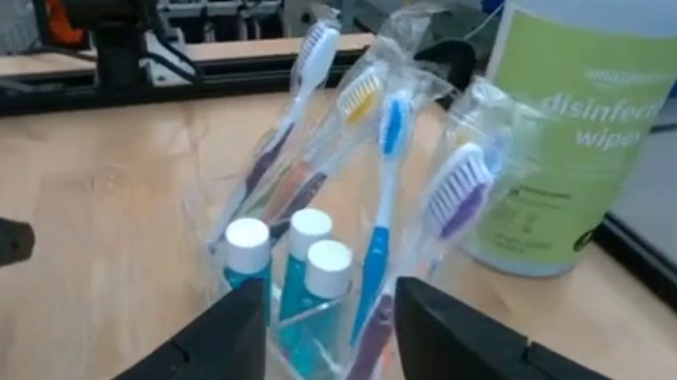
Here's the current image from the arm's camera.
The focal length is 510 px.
Along the gripper's own axes, the toothbrush at (454,200) is offset from the fingertips by 42 millimetres to the right, 5 millimetres up and 48 millimetres forward.
